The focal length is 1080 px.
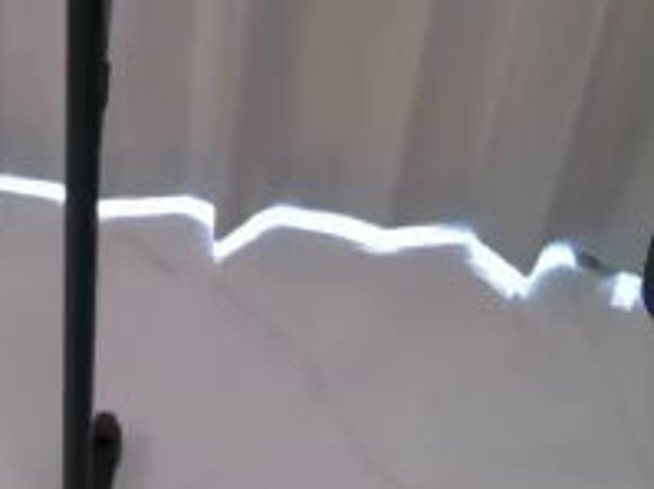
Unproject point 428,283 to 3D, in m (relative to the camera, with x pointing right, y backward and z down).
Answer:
(0.132, -1.481, 0.055)

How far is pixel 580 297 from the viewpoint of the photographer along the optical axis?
59.85 inches

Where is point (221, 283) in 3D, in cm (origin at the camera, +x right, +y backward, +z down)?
(-14.1, -140.3, 5.3)

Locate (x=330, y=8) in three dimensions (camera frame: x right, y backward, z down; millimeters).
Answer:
(1, -1424, -311)

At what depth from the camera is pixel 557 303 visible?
1.50 metres

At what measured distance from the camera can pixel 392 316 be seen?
1.41 metres

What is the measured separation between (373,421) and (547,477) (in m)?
0.20

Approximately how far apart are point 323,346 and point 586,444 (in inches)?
12.61

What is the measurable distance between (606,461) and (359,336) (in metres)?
0.32

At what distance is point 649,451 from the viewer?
127.5 cm

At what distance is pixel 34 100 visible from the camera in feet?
4.84

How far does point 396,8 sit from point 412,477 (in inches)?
24.12

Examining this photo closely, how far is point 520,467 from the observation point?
1.22 metres

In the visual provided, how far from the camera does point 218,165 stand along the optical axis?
147.0cm

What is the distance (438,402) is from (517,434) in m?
0.09

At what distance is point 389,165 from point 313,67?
0.18 m

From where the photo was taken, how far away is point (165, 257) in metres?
1.43

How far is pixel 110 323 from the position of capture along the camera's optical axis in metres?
1.30
